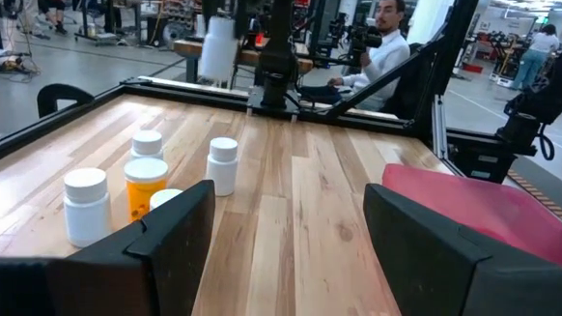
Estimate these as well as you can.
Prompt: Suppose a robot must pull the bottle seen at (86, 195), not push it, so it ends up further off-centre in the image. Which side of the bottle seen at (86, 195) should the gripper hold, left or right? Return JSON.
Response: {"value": "left"}

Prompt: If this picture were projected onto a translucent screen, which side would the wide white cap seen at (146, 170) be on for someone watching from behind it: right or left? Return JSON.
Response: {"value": "right"}

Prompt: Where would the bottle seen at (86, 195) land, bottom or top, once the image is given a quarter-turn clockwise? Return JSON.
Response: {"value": "top"}

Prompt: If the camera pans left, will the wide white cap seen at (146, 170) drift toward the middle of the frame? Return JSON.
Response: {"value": "yes"}

